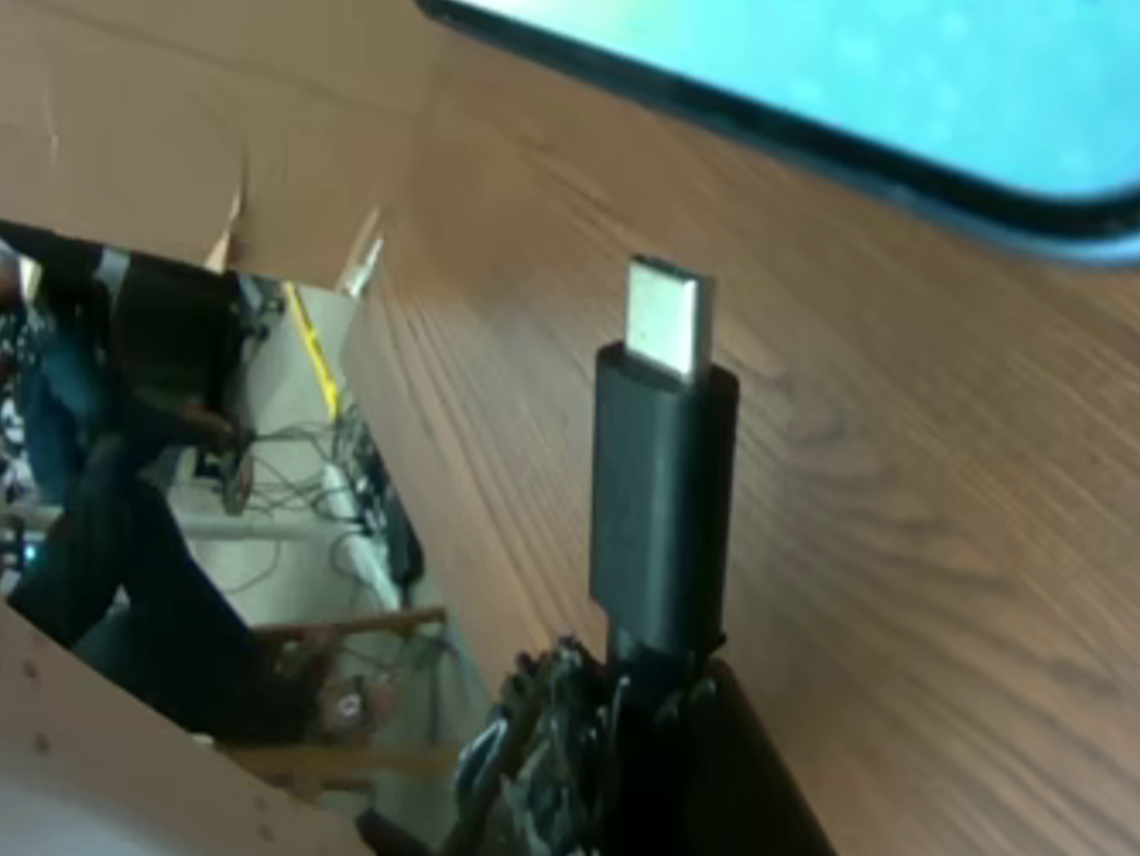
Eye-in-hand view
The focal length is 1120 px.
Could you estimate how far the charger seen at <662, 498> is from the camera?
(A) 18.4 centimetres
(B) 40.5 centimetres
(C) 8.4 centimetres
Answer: C
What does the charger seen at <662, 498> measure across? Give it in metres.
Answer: 0.011 metres
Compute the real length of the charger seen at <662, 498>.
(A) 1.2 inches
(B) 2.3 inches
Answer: A
